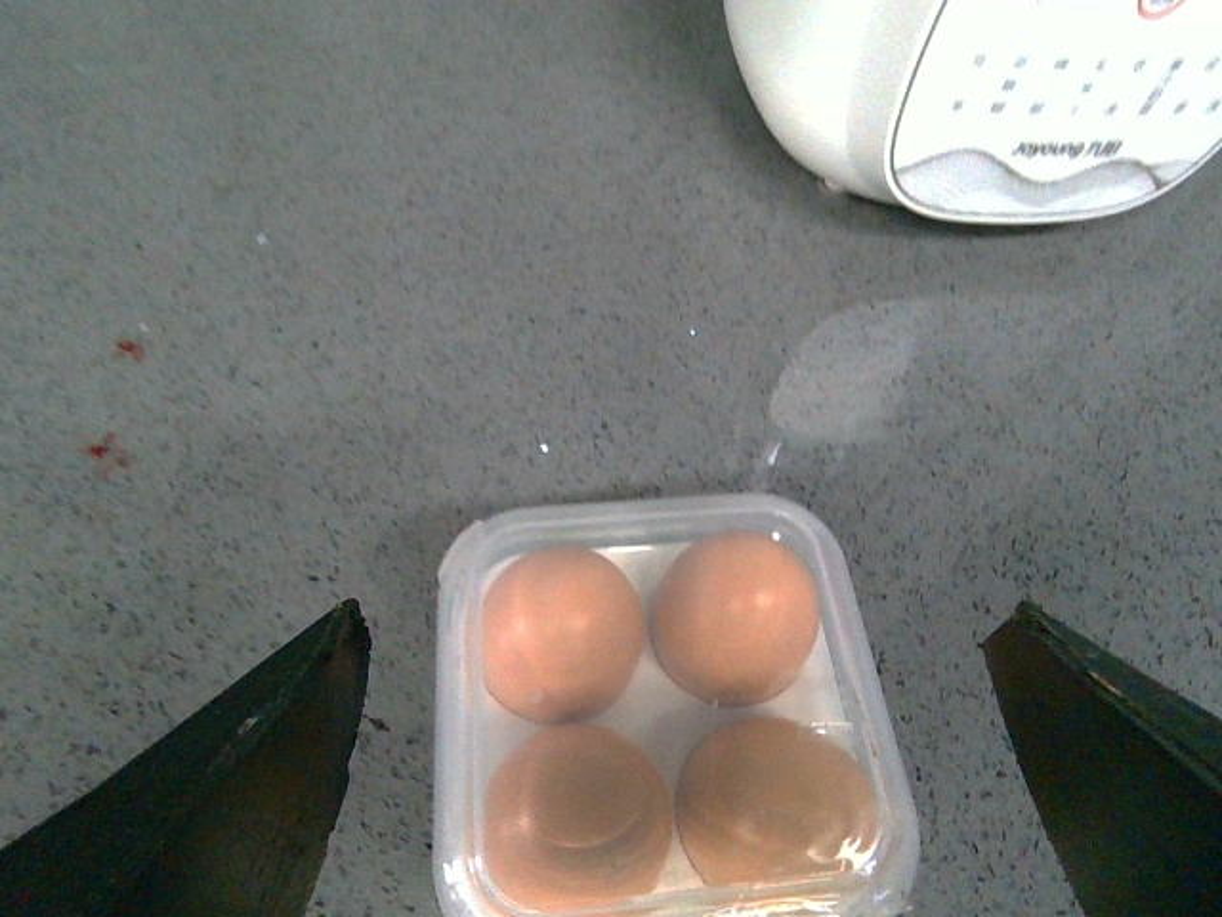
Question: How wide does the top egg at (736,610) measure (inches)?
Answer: Close to 1.5 inches.

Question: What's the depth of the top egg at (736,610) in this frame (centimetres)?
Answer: Depth: 17.4 centimetres.

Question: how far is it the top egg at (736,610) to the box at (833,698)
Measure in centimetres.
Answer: Roughly 2.9 centimetres in a straight line.

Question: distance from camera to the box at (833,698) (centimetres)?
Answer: About 17.1 centimetres.

